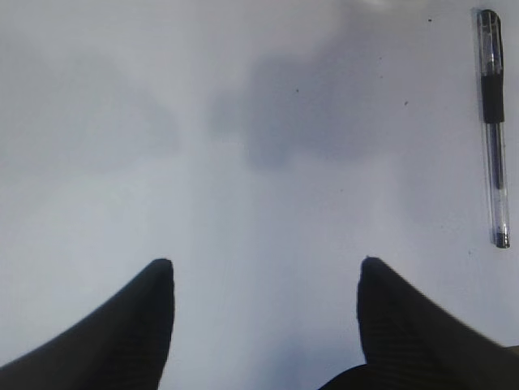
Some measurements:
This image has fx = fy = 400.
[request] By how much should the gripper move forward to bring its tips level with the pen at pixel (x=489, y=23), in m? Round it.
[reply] 0.17
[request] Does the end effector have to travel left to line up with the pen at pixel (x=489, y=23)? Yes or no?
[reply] No.
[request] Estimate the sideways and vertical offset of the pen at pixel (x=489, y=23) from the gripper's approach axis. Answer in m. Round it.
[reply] 0.14 right, 0.07 up
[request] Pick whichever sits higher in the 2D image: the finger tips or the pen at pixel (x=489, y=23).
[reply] The pen at pixel (x=489, y=23).
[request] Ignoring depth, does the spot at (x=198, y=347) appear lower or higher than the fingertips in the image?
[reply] Lower.
